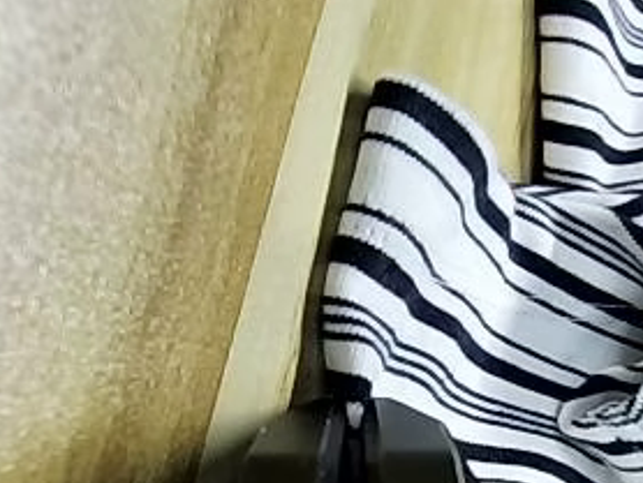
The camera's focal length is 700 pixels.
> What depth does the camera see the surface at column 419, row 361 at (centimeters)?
Roughly 10.6 cm
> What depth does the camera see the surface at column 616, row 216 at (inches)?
Roughly 4.9 in
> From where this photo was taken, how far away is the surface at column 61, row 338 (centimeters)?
Roughly 6.8 cm
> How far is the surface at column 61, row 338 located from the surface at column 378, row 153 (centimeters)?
Roughly 5.2 cm
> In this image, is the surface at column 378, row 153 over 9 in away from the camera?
No
